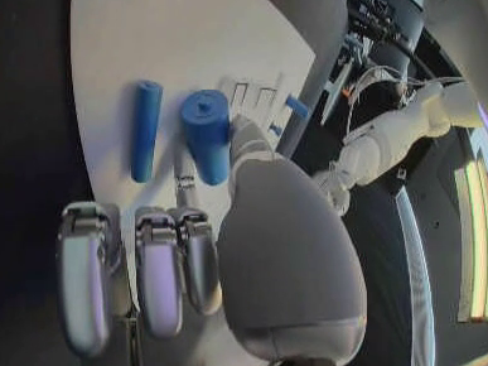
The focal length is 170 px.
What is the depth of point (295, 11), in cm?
15.2
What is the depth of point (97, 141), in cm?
7.9
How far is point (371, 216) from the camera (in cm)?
149.9
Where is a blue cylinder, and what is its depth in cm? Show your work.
Location: (148, 99)
Edge pixels: (138, 180), (150, 82)
Size in pixels = √((150 - 138)² + (180 - 82)²) = 99 px
Physical size ≈ 4.9 cm
Depth = focal length × physical size / size in pixels = 170 × 4.9 / 99 = 8.4 cm
